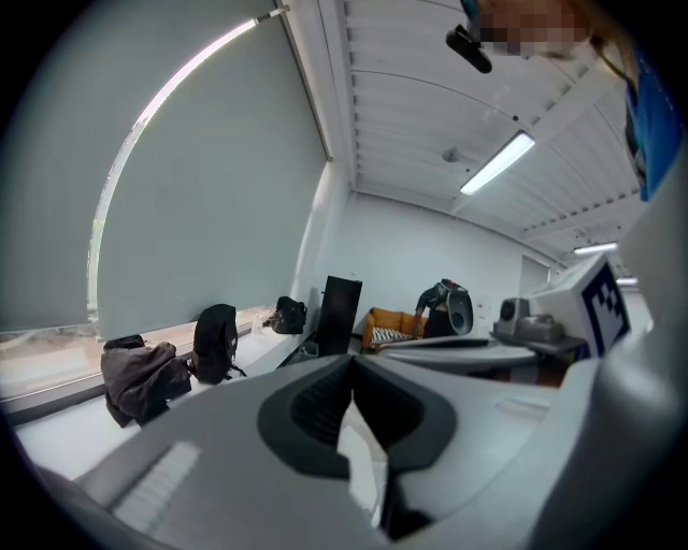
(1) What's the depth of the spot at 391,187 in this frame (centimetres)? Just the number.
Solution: 294.1
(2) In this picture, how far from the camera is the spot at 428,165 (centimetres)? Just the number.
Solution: 205.5
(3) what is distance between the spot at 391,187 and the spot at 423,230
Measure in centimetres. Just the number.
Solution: 105.5
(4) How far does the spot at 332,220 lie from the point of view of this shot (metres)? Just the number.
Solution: 2.279
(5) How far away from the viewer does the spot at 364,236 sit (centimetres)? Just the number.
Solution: 298.5
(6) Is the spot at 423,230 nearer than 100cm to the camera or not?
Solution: no
